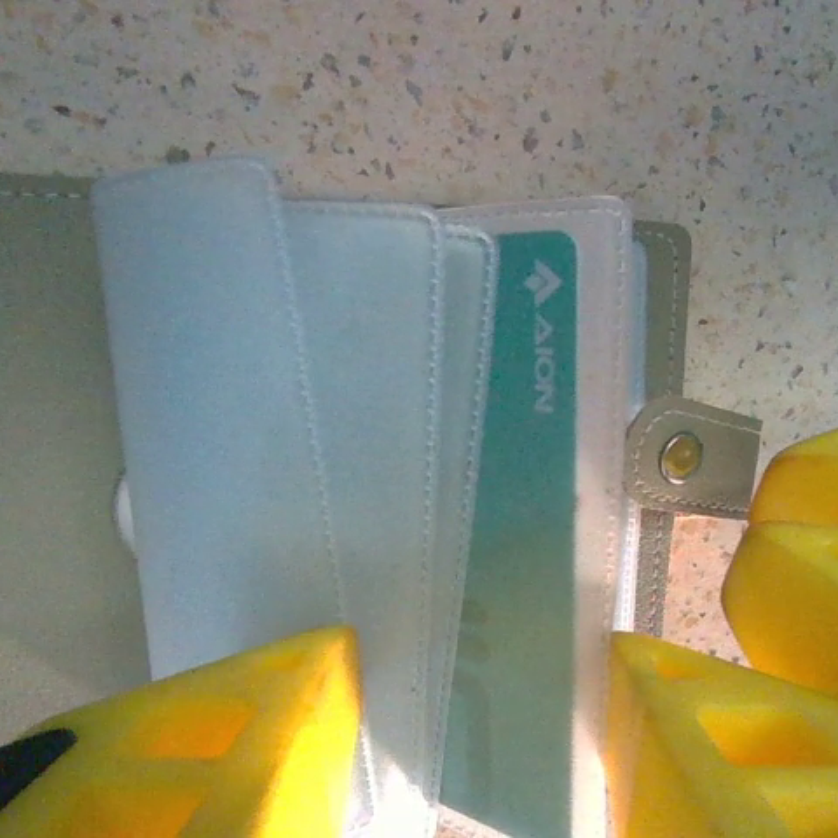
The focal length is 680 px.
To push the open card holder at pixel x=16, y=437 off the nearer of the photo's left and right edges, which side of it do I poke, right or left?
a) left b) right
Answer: b
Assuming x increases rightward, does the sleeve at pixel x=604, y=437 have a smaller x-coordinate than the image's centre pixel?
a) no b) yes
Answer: a
